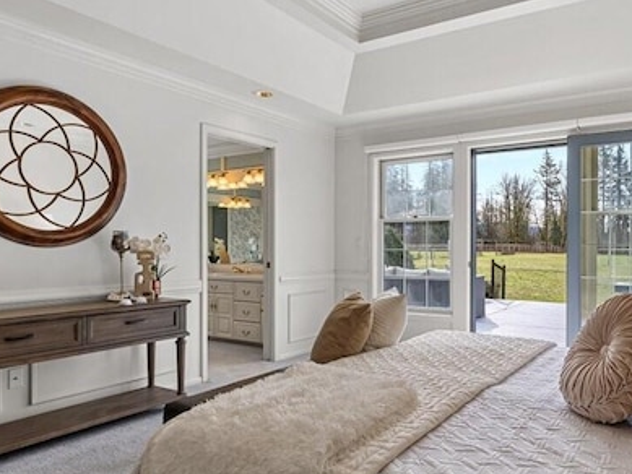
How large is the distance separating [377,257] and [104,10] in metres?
3.26

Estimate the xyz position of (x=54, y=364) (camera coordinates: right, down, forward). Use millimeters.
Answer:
(-1608, 802, 3403)

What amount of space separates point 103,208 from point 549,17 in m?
3.31

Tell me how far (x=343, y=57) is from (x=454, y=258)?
2124mm

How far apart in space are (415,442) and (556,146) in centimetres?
399

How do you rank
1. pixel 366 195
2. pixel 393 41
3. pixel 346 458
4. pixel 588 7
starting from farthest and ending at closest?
pixel 366 195 → pixel 393 41 → pixel 588 7 → pixel 346 458

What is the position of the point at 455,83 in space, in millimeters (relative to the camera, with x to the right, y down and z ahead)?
(1158, -1264, 3987)

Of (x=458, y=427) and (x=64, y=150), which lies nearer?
(x=458, y=427)

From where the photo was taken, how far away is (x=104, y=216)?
11.8 feet

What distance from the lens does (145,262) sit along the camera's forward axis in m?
3.68

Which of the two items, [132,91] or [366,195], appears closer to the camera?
[132,91]

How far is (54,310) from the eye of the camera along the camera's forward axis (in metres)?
3.04

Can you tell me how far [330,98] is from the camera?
178 inches

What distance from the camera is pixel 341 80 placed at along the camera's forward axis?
445cm

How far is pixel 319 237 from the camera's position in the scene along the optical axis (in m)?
5.40

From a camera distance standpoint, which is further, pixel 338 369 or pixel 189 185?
pixel 189 185

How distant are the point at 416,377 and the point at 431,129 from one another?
3486mm

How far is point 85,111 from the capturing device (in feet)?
11.6

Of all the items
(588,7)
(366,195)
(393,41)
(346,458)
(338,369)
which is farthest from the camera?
(366,195)

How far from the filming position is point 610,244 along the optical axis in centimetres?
379

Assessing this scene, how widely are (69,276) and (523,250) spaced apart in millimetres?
7592

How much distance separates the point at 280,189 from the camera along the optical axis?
16.3 ft

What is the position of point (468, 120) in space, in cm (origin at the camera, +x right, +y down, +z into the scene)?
(147, -111, 460)
